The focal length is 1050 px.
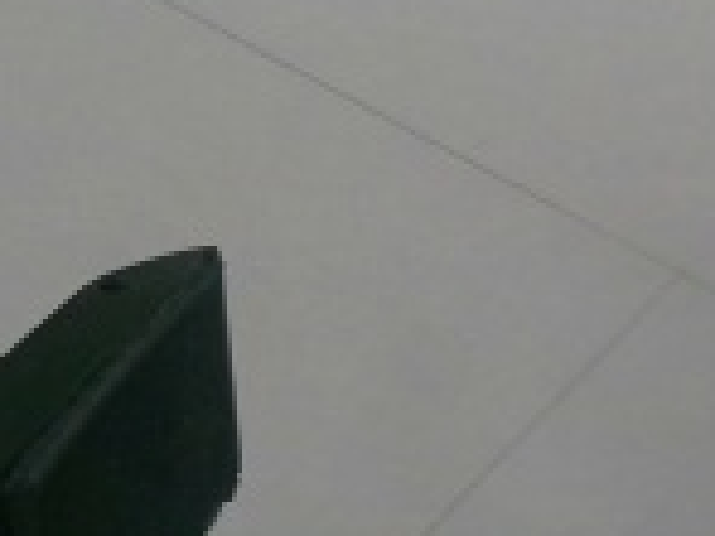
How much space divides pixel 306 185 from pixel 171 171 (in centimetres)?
3.2

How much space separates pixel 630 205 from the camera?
0.641ft

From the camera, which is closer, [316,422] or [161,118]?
[316,422]

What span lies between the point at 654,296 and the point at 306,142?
86mm

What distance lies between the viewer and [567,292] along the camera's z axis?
0.185 metres

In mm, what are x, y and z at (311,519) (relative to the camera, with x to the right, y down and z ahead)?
(-6, 39, 167)

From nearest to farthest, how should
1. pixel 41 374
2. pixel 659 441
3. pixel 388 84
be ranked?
pixel 41 374, pixel 659 441, pixel 388 84

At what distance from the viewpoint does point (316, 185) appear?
0.219m

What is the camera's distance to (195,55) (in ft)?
0.856

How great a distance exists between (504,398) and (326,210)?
0.200 ft

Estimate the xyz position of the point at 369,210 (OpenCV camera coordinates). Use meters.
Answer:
(0.003, -0.012, 0.211)

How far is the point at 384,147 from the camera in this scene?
0.732 ft

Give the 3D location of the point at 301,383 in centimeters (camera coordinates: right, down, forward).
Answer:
(-0.9, 2.0, 18.5)

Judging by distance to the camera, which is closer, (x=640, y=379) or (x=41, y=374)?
(x=41, y=374)

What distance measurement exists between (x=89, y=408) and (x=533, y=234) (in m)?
0.133

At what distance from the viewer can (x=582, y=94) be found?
22.0 cm

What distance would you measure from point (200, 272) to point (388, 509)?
80mm

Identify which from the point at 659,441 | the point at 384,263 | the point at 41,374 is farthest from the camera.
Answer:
the point at 384,263

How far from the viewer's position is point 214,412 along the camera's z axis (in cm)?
9.6

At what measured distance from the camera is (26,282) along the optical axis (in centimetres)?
21.9

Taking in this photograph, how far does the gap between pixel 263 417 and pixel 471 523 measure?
42mm

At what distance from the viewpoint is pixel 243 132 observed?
0.237 meters
